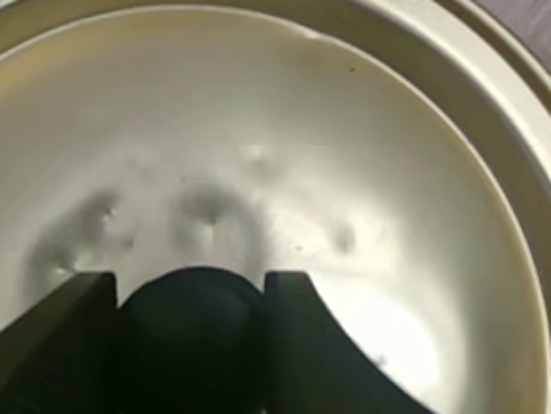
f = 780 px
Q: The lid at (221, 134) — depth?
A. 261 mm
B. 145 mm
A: B.
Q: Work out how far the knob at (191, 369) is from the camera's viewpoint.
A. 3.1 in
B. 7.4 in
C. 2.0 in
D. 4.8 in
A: D.
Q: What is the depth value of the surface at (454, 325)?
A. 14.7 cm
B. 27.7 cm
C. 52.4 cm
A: A.
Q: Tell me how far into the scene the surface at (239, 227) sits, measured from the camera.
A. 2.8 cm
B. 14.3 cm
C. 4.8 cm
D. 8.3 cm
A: B.
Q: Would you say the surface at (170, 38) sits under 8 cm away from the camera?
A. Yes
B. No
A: B.
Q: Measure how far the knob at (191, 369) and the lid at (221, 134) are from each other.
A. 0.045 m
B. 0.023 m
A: A.
